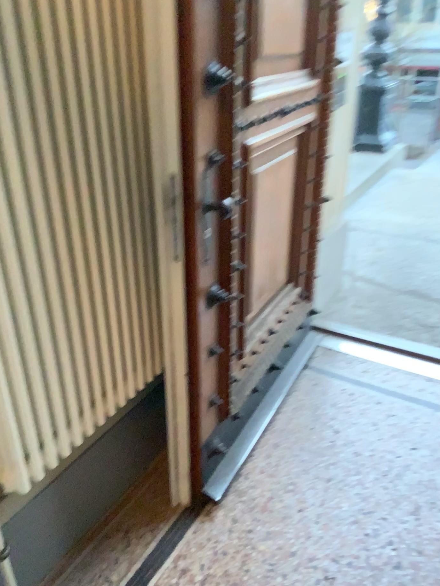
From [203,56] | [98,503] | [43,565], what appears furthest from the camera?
[98,503]

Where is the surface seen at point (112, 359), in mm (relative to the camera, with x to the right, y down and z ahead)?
(-316, 194, 1503)

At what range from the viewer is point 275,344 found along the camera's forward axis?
91.2 inches

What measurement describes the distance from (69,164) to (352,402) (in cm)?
166

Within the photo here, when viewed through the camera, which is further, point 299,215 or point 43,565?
point 299,215

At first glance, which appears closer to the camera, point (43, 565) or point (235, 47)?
point (235, 47)

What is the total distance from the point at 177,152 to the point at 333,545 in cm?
129

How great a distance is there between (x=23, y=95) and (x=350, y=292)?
266 cm

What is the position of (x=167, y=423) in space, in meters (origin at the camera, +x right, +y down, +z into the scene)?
(-0.16, 0.40, 1.59)

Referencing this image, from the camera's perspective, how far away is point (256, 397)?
213 cm

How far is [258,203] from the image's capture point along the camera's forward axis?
1819mm

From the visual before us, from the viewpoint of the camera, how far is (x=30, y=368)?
1.18m

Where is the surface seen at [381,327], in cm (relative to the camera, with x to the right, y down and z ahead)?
(91, 20, 288)

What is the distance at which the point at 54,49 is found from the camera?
1.05m

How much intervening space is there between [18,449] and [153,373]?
1.98 feet

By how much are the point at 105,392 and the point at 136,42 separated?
95 centimetres

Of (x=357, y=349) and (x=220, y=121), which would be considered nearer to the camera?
(x=220, y=121)

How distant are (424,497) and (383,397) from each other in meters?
0.56

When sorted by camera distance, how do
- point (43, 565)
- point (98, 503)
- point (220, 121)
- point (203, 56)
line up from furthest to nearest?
point (98, 503) > point (43, 565) > point (220, 121) > point (203, 56)

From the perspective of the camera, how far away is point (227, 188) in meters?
1.45

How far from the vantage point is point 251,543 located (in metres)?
1.63

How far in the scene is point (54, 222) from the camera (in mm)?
1147

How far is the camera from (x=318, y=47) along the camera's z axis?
2.33 m
